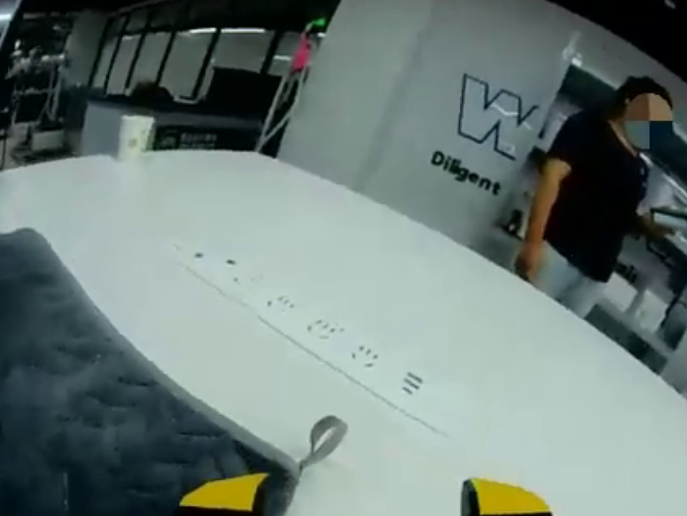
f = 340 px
Operator: Any idea how far the surface at <400, 203> is from the surface at <429, 193>? Tell me briefly.
Robot: approx 23.2 cm
Operator: depth from camera for the surface at <240, 312>
Tell me briefly.
Robot: The depth is 26.2 cm.
Operator: Can you see whether the surface at <638, 376> or the surface at <369, 462> is farther from the camera? Tell me briefly.
Robot: The surface at <638, 376>.
Operator: In this image, which is closer: the surface at <400, 203> or the surface at <544, 116>? Tell me briefly.
Robot: The surface at <544, 116> is in front.
Operator: What's the z-distance of the surface at <105, 431> from the camera? Tell me briefly.
Robot: Its depth is about 12.2 cm.
Operator: Distance from the surface at <240, 312> to the surface at <105, 431>? Tell me briefly.
Robot: About 14.9 cm, straight-line.
Operator: Measure the straight-line distance from the surface at <638, 376> to the surface at <369, 462>. Tell me briefly.
Robot: Around 70.0 cm, point to point.
